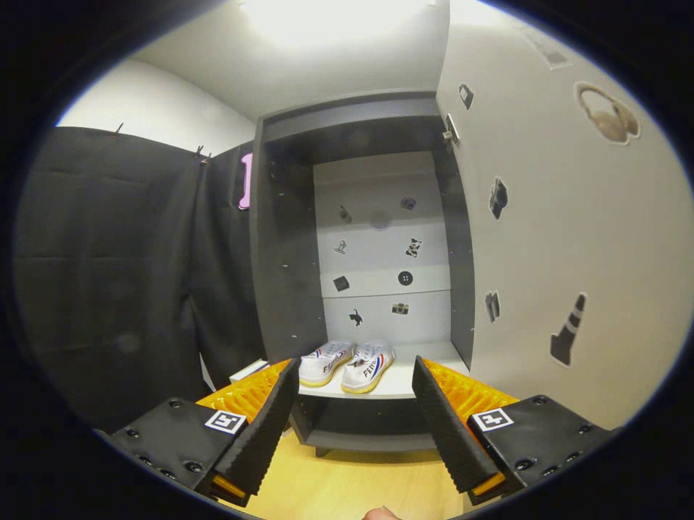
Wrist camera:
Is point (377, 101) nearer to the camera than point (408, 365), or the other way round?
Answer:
point (377, 101)
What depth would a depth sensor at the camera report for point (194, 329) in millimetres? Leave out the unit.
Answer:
807
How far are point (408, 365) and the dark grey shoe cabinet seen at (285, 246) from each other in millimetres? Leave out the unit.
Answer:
386
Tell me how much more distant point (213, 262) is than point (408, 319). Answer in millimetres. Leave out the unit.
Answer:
254
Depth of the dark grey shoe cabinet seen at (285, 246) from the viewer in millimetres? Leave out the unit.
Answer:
456
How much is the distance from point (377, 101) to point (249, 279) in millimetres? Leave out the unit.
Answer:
745
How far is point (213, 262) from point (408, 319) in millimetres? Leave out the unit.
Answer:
754
